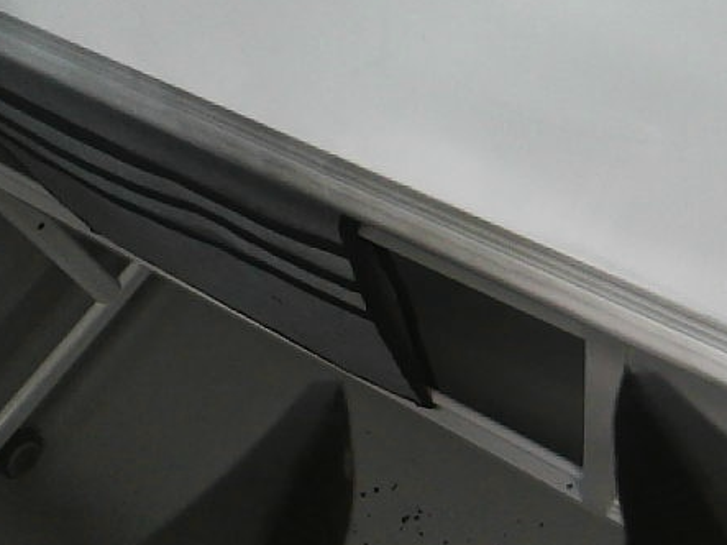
Is the rail located at (447, 238) located at the right of the gripper, in this picture? (Y/N) N
Forward gap along the gripper's axis between gripper tips and the rail located at (447, 238)? 16.1 centimetres
